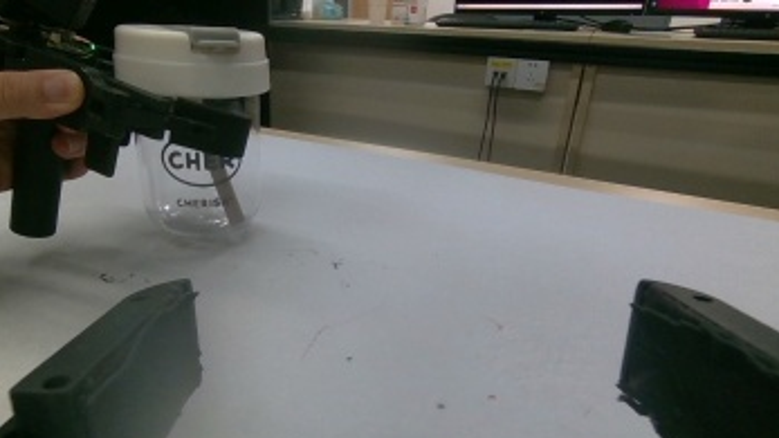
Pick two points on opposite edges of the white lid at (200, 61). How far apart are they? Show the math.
Physical size ≈ 7.8 cm
Edge pixels: (115, 61), (268, 61)
Apparent size = 268 - 115 = 153 px
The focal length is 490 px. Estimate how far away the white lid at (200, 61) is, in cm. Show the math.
Distance from the camera = focal length * physical size / apparent size = 490 * 7.8 / 153 = 25.0 cm
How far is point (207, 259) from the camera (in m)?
0.297
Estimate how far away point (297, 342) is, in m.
0.227
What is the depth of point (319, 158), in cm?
47.9
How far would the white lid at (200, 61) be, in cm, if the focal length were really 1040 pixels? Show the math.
Distance from the camera = focal length * physical size / apparent size = 1040 * 7.8 / 153 = 53.0 cm
